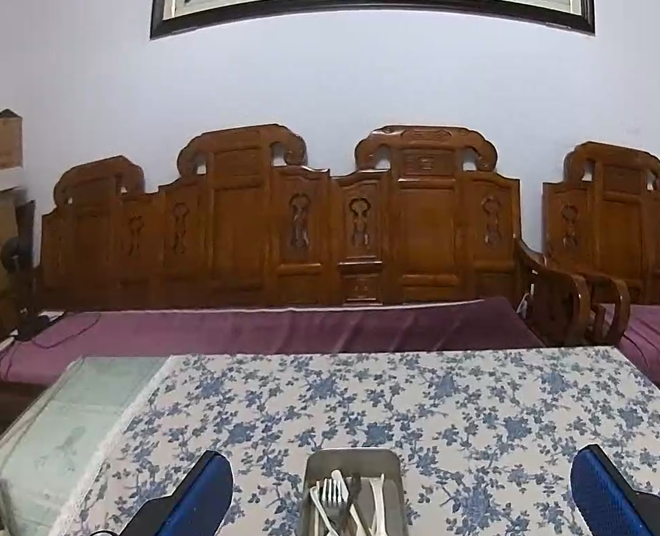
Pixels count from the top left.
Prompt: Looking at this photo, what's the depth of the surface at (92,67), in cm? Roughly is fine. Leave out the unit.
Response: 158

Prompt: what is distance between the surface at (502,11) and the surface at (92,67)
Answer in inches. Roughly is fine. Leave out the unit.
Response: 69

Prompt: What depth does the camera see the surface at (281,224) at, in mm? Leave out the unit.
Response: 1575

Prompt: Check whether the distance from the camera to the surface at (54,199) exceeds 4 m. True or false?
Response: False

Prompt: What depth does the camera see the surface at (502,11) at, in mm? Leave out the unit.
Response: 1344

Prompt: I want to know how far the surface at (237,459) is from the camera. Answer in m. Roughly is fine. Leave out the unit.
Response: 0.59

